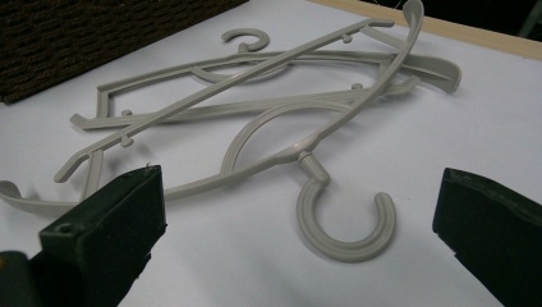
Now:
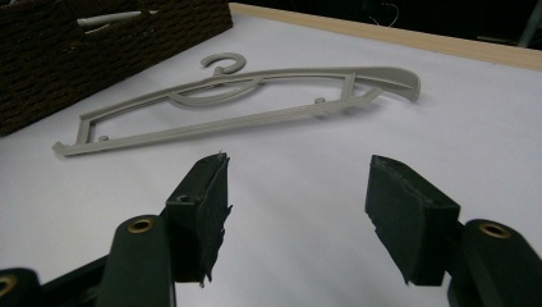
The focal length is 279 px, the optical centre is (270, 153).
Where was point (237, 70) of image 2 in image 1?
[261, 48]
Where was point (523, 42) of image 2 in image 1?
[520, 37]
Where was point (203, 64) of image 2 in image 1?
[224, 39]
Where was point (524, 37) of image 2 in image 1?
[523, 32]
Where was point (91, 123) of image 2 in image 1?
[110, 95]
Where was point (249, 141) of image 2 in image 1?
[285, 124]
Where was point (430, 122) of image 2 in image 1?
[467, 114]
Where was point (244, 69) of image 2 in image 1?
[269, 48]
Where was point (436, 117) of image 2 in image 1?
[473, 110]
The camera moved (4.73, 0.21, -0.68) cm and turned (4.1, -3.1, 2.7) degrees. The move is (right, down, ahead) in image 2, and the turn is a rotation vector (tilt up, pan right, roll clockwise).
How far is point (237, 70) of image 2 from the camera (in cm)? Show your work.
In image 1: (261, 48)
Lens distortion: small
With the camera's turn undone = (261, 48) rotated by (-4.1, 3.1, -2.7) degrees = (272, 70)
Parallax in x = 272 − 237 = 35 px
Pixels from centre = 272 − 270 = 2 px
Depth = (focal length × move right − pixels from centre × move ahead) / parallax = (279 × 4.73 − 2 × (-0.68)) / 35 = (1319.67 − (-1.36)) / 35 = 1321.03 / 35 = 37.7 cm
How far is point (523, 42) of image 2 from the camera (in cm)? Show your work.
In image 1: (520, 37)
Lens distortion: small
With the camera's turn undone = (520, 37) rotated by (-4.1, 3.1, -2.7) degrees = (535, 42)
Parallax in x = 535 − 523 = 12 px
Pixels from centre = 535 − 270 = 265 px
Depth = (focal length × move right − pixels from centre × move ahead) / parallax = (279 × 4.73 − 265 × (-0.68)) / 12 = (1319.67 − (-180.2)) / 12 = 1499.87 / 12 = 125.0 cm
